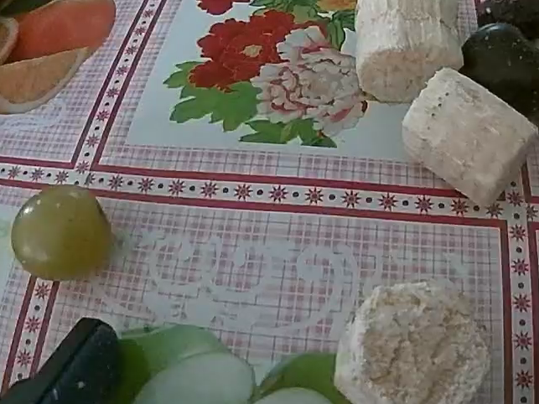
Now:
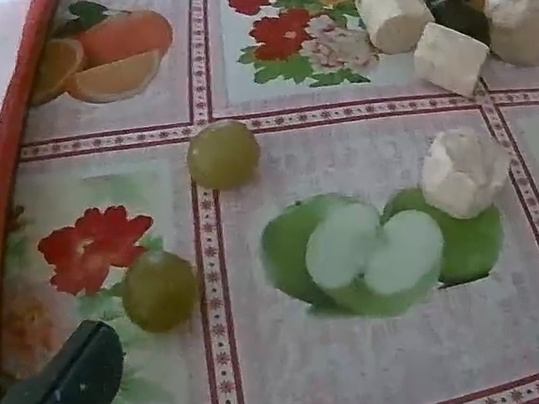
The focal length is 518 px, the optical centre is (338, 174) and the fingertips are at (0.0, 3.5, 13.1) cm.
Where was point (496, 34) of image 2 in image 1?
out of view
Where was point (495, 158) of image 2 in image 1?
[464, 356]
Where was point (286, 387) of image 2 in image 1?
out of view
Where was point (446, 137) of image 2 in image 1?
[381, 303]
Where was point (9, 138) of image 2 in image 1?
out of view
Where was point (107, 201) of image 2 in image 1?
out of view
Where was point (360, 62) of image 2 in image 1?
[333, 111]
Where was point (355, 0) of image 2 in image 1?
[357, 12]
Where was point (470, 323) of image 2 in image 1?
out of view
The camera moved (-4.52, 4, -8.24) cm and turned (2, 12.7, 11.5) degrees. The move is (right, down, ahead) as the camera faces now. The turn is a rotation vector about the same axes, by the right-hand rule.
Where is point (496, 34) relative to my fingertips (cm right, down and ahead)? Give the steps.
Same point in image 1: out of view, so can't triangulate
Depth by eye ≈ 22.3 cm
Right of the camera ≈ 7.2 cm
Down from the camera ≈ -6.4 cm
Offset = (right, down, depth) − fingertips = (7.2, -6.4, 22.3) − (0.0, 3.5, 13.1) = (7.2, -9.9, 9.2) cm
If I closed now, would that point be between the fingertips? no
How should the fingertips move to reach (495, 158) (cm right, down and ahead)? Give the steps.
Same point in image 1: (464, 356)
Lens distortion: significant, but it mostly cancels in the depth
Without the rotation = (464, 356) rotated by (-2, -12.7, -11.5) degrees = (383, 353)
Disparity in y = 353 − 158 = 195 px
Pixels from centre = 353 − 174 = 179 px
Depth = (focal length × move down − pixels from centre × move ahead) / disparity = (518 × 4 − 179 × (-8.24)) / 195 = (2072 − (-1474.96)) / 195 = 3546.96 / 195 = 18.2 cm
Right of the camera ≈ 5.7 cm
Down from the camera ≈ -0.6 cm
Offset = (right, down, depth) − fingertips = (5.7, -0.6, 18.2) − (0.0, 3.5, 13.1) = (5.7, -4.1, 5.1) cm
If I closed now, would that point be between the fingertips? no
